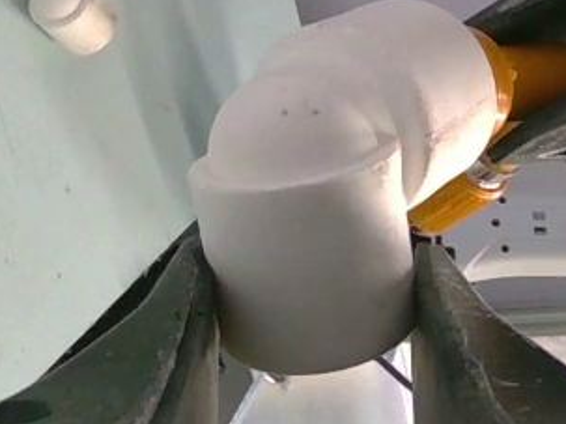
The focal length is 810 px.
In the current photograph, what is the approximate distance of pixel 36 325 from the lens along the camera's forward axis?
0.403 m

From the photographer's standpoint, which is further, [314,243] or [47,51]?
[47,51]

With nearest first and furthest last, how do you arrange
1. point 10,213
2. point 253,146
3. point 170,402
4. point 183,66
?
point 170,402, point 253,146, point 10,213, point 183,66

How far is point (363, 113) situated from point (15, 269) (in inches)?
12.27

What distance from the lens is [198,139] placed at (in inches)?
22.42

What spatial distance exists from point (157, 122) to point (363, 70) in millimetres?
413

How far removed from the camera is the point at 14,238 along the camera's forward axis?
39.3 cm

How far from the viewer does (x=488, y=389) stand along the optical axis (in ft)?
0.269

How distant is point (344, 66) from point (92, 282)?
35.0 cm

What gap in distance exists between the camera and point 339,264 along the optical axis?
4.56 inches

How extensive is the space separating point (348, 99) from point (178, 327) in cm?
4.0

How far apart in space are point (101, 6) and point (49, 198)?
10.2 cm

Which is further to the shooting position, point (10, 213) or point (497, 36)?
point (10, 213)

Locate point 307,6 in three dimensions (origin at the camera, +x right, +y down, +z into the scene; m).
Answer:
(0.027, -0.219, 0.843)

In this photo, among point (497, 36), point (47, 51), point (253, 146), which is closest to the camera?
point (253, 146)

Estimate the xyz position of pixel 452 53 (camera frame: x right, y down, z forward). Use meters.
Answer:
(0.030, -0.028, 0.137)

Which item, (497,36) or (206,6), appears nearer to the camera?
(497,36)

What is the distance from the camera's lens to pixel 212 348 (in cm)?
11.5

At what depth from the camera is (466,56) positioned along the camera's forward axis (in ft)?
0.461

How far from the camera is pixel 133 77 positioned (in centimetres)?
49.9

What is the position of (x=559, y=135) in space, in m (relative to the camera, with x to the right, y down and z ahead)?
(0.063, -0.018, 0.178)

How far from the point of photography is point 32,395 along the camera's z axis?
0.273ft

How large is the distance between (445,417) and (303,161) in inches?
1.53
